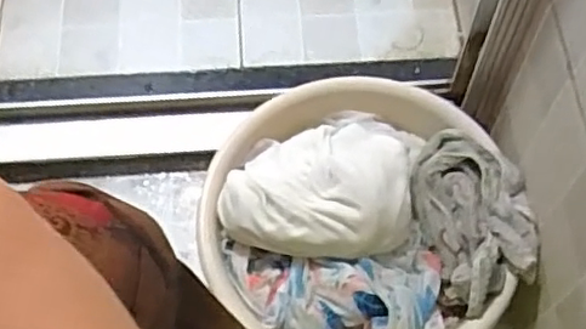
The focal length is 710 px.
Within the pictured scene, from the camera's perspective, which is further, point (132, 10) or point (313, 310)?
point (132, 10)

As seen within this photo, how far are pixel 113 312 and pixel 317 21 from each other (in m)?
0.72

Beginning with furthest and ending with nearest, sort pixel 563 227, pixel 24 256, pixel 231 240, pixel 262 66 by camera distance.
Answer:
pixel 262 66 → pixel 231 240 → pixel 563 227 → pixel 24 256

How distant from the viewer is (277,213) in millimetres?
661

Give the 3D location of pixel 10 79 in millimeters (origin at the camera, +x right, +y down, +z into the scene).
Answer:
(-344, -103, 899)

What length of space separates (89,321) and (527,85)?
1.702 feet

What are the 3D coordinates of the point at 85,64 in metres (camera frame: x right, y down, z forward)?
(-0.255, -0.122, 0.901)

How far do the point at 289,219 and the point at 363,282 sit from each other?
90mm

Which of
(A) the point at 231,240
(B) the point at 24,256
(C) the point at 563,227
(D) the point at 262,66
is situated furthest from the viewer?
(D) the point at 262,66

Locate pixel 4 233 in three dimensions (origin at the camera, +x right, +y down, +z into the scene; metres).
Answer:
(-0.113, 0.027, 0.287)

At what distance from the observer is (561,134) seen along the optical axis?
1.951 ft

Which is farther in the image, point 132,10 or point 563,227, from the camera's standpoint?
point 132,10

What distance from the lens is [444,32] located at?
3.090 feet

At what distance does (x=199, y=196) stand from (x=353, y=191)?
0.26 meters

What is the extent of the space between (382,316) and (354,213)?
101 millimetres

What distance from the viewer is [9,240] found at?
286 mm

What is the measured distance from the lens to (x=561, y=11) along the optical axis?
23.74 inches

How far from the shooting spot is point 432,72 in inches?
34.53

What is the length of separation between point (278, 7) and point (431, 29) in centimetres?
20.7

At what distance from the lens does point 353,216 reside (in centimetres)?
64.8

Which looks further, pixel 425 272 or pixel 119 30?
pixel 119 30

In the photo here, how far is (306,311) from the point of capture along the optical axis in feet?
2.18

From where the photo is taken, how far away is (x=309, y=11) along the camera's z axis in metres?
0.96
